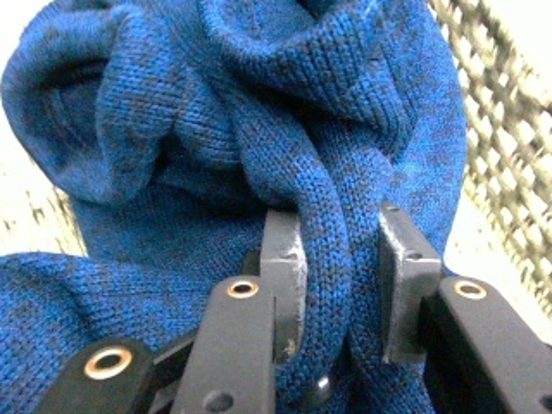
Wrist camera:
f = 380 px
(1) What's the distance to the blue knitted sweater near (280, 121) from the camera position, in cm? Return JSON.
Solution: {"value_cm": 8.8}
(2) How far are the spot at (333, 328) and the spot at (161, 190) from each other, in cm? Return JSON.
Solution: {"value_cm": 6.1}
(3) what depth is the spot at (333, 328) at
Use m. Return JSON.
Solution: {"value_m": 0.082}
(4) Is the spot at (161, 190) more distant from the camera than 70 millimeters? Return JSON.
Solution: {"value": true}
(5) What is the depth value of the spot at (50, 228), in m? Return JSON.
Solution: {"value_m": 0.163}
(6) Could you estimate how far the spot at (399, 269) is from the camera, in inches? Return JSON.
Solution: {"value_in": 2.9}
